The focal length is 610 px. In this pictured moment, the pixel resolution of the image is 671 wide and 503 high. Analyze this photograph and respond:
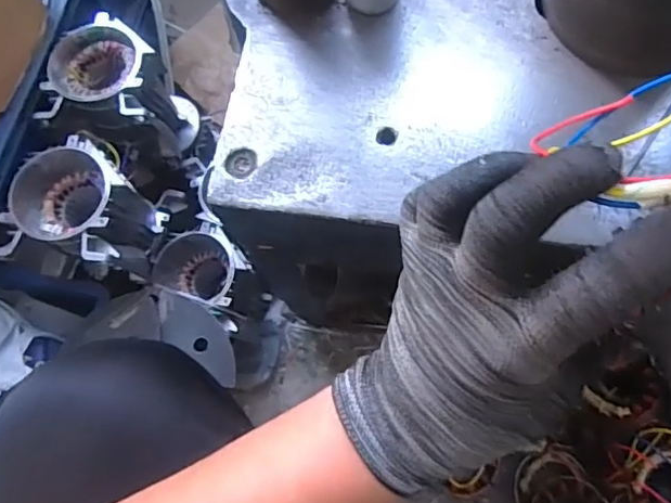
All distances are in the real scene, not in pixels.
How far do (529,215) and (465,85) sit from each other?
0.782ft

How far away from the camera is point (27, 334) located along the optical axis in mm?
724

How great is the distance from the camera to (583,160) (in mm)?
211

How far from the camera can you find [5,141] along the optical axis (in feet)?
2.117

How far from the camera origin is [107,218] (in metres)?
0.605

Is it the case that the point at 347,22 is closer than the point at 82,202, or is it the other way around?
the point at 347,22

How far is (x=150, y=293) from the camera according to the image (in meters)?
0.711

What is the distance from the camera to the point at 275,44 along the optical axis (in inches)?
17.54

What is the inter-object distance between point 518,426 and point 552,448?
509mm

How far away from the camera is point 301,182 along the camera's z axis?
41.5cm

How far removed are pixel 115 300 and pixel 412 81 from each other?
44.2 cm

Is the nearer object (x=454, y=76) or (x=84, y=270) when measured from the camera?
(x=454, y=76)

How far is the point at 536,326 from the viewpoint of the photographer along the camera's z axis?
0.726ft

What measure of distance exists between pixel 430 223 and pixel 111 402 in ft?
0.743

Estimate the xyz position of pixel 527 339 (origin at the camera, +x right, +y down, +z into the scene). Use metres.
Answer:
(0.073, 0.033, 0.226)

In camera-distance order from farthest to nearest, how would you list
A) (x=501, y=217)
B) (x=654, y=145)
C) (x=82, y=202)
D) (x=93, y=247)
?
(x=82, y=202) → (x=93, y=247) → (x=654, y=145) → (x=501, y=217)

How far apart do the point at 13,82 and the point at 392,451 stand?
564 mm

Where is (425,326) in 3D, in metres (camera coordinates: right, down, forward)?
(0.039, 0.032, 0.262)

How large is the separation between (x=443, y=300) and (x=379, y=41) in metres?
0.263

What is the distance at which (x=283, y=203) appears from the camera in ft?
1.349

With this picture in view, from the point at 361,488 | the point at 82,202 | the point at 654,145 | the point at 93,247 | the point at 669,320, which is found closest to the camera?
the point at 669,320

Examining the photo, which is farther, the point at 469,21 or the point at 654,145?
the point at 469,21

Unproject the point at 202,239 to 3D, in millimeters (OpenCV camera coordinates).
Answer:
(-166, -19, 794)
